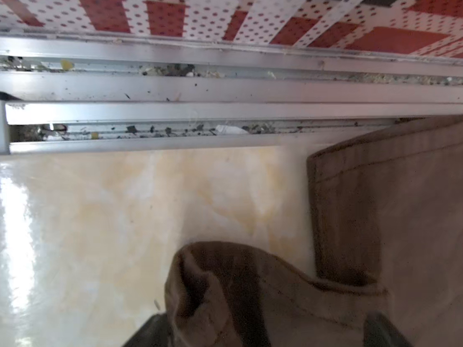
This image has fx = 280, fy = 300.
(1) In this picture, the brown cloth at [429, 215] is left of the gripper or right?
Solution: right
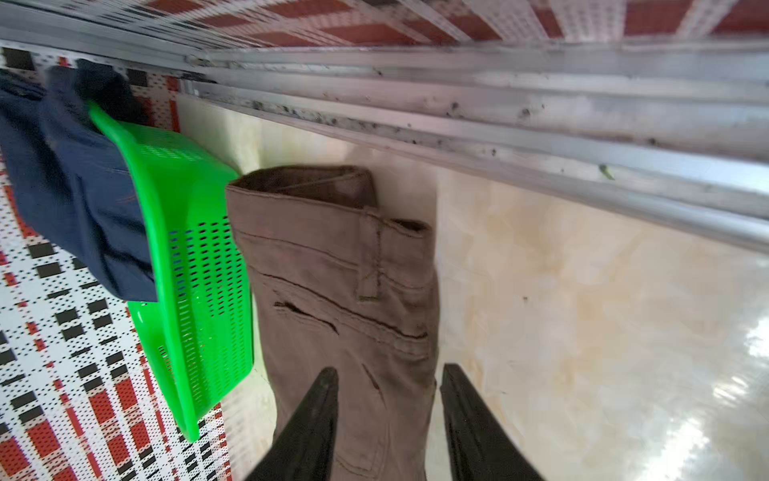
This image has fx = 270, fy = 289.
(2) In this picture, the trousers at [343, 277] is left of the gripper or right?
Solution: left
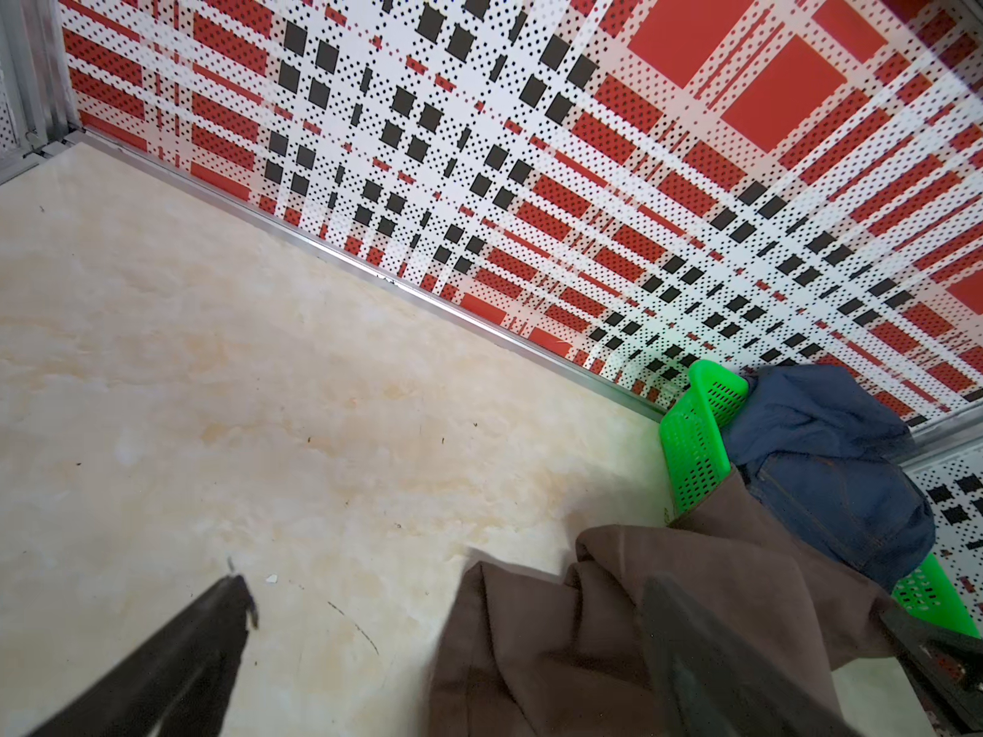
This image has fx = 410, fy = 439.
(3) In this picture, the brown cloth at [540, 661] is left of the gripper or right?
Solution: right
